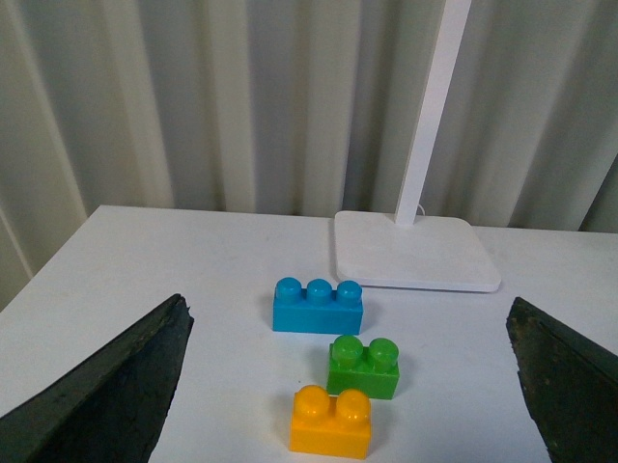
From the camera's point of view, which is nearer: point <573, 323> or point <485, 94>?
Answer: point <573, 323>
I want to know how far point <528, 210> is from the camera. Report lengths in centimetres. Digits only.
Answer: 70.8
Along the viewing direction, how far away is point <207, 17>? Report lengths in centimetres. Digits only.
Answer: 54.1
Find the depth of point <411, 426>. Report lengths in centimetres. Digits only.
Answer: 34.2
